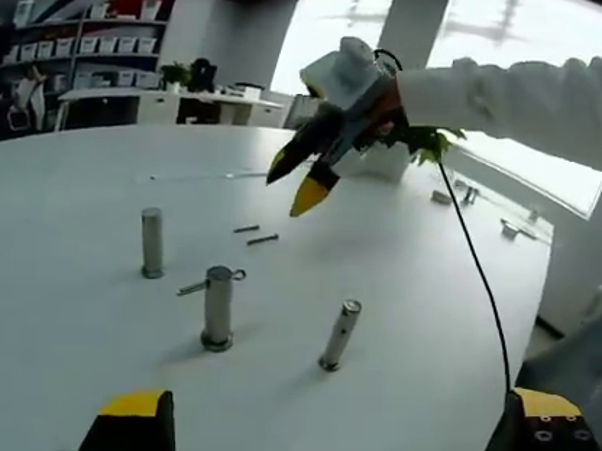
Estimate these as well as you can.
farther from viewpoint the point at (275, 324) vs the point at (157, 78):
The point at (157, 78)
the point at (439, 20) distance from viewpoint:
219.7 cm
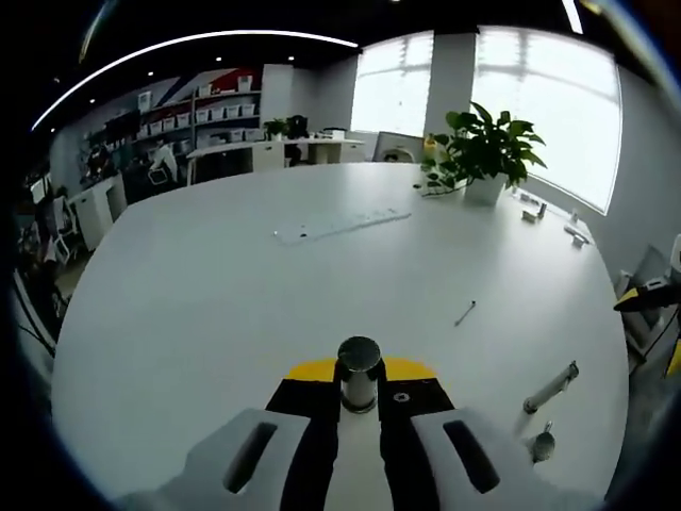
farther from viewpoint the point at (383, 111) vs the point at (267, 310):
The point at (383, 111)
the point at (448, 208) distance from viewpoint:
57.5 cm
